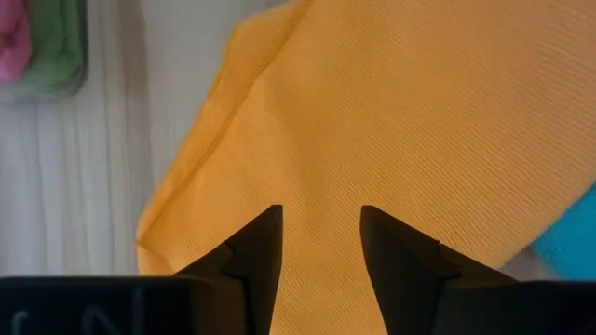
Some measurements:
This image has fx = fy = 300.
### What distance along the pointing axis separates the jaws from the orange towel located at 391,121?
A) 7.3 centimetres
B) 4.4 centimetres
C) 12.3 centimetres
A

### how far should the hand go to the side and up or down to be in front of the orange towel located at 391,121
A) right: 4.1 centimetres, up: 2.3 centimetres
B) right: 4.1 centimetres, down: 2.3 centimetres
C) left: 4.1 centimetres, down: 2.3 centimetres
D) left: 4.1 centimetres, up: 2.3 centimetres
A

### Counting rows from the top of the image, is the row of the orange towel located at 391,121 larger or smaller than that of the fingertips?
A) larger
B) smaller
B

